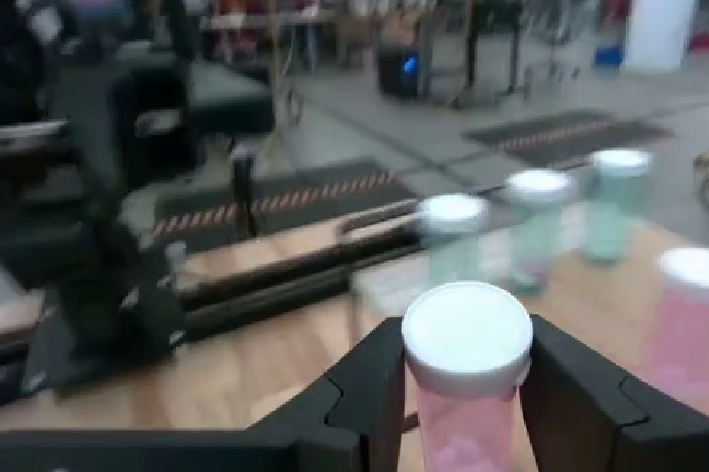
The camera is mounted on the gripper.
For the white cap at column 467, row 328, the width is 2.5cm.
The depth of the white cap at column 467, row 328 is 9.3cm.
